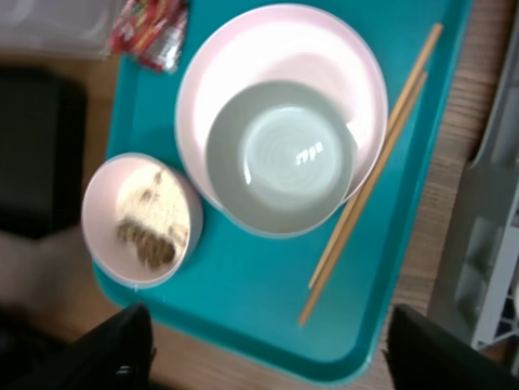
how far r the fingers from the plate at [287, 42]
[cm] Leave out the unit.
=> 26.4
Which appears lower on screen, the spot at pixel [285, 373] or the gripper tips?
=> the spot at pixel [285, 373]
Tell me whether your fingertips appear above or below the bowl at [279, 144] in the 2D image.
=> below
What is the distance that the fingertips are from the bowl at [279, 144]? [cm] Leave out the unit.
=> 23.4
